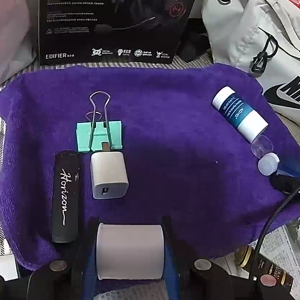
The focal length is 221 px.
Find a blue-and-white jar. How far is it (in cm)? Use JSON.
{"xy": [238, 114], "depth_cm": 24.7}
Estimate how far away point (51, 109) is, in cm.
21.4
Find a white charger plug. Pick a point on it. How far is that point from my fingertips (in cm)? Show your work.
Where the fingertips would meet: pixel (128, 224), depth ≈ 13.1 cm
White charger plug: pixel (108, 175), depth ≈ 16.3 cm
Ahead = object depth − fingertip depth = 16.3 − 13.1 = 3.2 cm
Right of the fingertips ≈ -1.5 cm
Down from the fingertips ≈ -2.9 cm
Total distance = √(ahead² + right² + down²) = √(3.2² + (-1.5)² + (-2.9)²) = 4.6 cm
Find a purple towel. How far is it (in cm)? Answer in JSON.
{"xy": [169, 141], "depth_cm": 23.0}
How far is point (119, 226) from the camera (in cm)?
10.4
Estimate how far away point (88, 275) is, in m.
0.075
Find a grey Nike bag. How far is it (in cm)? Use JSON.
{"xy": [288, 57], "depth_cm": 24.9}
